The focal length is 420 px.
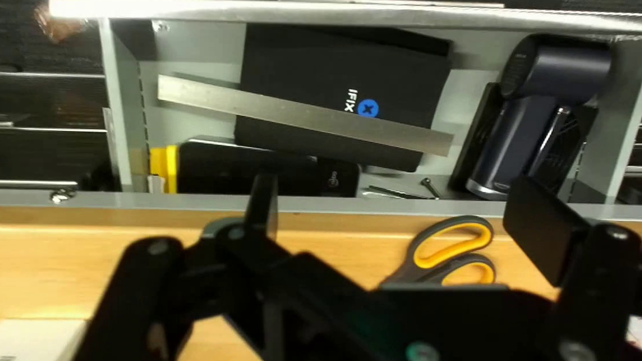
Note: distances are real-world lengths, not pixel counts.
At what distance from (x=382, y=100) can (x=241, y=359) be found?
0.941 ft

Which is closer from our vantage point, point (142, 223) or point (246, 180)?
point (142, 223)

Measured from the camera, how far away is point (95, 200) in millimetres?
388

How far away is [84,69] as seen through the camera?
1284 millimetres

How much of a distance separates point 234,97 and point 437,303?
0.382 meters

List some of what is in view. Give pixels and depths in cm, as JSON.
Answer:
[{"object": "steel ruler", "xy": [303, 116], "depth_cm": 44.4}, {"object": "drawer", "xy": [303, 14], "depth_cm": 37.1}, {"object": "black flat case", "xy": [303, 68], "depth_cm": 42.7}]

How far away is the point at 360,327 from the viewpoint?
0.073 meters

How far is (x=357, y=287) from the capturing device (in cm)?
8.8

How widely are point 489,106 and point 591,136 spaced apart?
121mm

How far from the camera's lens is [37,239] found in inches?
13.67

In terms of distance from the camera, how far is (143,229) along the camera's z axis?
34.7 cm

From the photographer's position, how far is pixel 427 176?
48.6cm

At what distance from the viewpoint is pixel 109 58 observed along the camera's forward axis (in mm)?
392

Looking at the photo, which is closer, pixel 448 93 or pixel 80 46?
pixel 448 93

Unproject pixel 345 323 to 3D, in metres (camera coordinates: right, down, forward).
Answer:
(0.004, 0.026, 0.076)

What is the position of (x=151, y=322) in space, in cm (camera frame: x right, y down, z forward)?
(-3.3, 2.7, 8.2)

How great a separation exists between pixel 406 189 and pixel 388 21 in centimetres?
18.6

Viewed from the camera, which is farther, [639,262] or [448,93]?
[448,93]
